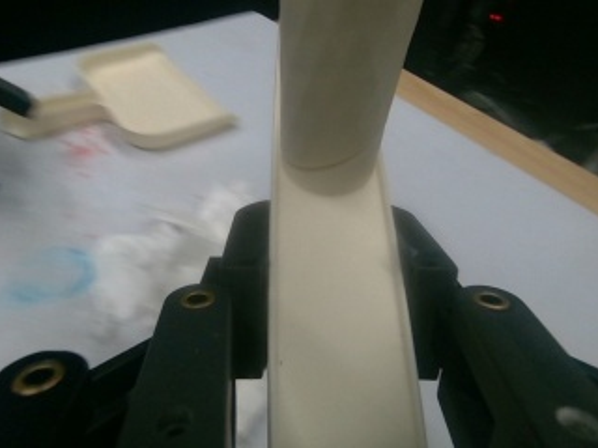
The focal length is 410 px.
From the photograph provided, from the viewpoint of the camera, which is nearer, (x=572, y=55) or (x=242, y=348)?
(x=242, y=348)

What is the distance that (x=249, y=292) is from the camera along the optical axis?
0.261 ft

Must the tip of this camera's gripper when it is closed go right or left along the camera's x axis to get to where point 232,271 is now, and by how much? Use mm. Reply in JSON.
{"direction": "left", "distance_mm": 19}

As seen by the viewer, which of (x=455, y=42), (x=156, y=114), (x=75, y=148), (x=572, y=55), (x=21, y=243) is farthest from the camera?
(x=455, y=42)

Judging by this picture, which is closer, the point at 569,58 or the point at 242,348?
the point at 242,348

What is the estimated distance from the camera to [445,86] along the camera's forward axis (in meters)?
1.79

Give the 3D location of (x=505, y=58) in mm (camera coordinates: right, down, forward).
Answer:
(877, -704, 1743)

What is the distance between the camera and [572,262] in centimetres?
32.2

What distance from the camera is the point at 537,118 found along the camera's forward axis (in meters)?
1.66

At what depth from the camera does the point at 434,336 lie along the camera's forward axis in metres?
0.08

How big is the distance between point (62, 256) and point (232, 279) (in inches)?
9.43

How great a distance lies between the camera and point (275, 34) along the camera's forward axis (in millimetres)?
544

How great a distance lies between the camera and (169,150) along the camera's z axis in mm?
356

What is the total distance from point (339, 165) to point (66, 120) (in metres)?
0.35

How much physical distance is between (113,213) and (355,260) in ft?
0.86

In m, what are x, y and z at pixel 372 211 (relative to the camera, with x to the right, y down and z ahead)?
(0.017, -0.003, 0.093)

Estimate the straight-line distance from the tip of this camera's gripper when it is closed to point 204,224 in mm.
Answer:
205

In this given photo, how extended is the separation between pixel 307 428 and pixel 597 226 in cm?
38.4

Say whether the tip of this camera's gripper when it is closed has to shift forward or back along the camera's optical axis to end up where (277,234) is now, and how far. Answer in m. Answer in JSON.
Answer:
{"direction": "back", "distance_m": 0.023}

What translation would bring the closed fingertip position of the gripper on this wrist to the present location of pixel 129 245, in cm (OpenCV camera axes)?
(-12.4, 0.9, 16.9)

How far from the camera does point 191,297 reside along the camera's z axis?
0.07m

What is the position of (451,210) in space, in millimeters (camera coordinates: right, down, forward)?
(128, -12, 346)

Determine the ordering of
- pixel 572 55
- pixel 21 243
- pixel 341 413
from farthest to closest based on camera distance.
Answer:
pixel 572 55 → pixel 21 243 → pixel 341 413

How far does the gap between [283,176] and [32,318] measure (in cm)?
21.9

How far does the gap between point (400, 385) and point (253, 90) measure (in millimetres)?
413

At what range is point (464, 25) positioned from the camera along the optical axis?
1.67 metres

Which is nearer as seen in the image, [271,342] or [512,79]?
[271,342]
